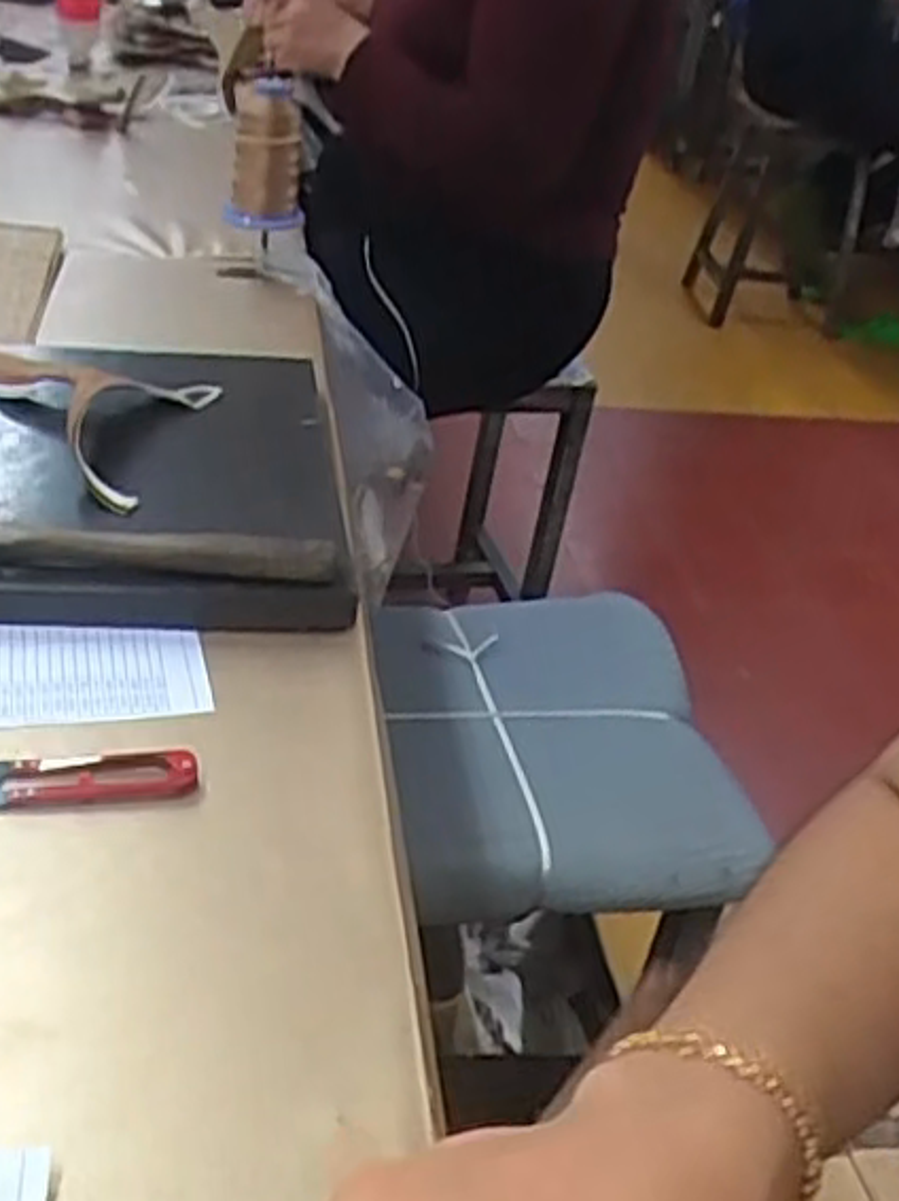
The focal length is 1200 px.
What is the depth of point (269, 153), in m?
0.992
